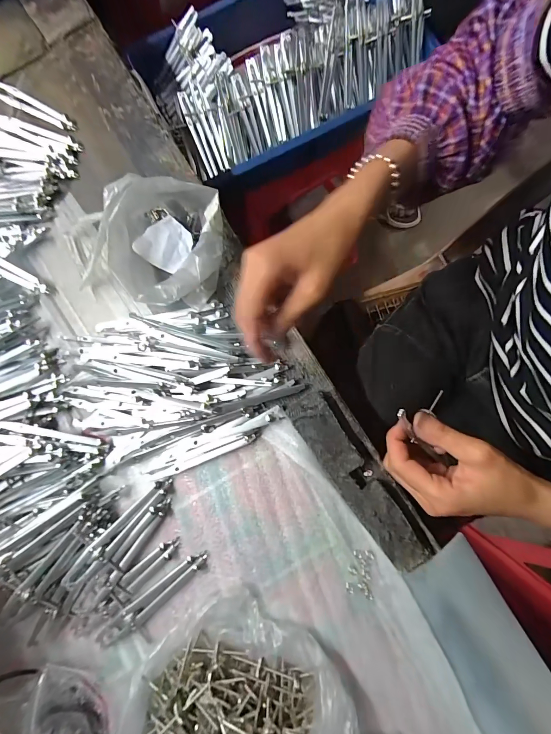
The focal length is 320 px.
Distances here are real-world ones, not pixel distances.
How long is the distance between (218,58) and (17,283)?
0.42 metres

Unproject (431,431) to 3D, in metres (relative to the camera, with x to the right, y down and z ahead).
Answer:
(0.129, 0.054, 0.263)

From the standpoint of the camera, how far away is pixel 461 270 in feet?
1.38

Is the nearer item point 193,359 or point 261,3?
point 193,359

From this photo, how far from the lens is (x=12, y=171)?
380 mm

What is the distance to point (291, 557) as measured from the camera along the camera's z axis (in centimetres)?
31.0

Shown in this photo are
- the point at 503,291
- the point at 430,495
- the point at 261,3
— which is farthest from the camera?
the point at 261,3

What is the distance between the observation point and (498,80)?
0.25m

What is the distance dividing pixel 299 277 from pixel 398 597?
0.992 feet

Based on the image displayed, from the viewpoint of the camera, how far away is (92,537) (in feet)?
1.02

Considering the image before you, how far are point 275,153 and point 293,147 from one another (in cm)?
2.9

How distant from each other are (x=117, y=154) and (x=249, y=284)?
0.31 m

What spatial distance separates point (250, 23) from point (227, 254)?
0.46m

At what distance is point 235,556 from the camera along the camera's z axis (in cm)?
31.2

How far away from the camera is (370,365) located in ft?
1.37

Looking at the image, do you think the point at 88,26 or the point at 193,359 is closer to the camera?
the point at 193,359

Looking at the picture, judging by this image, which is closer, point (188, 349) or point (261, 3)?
point (188, 349)

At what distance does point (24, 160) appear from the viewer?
38.2cm

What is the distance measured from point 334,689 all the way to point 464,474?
0.707 feet

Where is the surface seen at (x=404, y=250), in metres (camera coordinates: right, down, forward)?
(0.396, -0.359, 0.980)

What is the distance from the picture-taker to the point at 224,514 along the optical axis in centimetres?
31.9

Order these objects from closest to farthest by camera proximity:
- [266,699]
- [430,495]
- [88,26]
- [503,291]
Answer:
[430,495]
[266,699]
[503,291]
[88,26]

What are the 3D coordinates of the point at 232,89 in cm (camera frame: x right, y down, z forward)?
(-6.0, -38.7, 44.5)
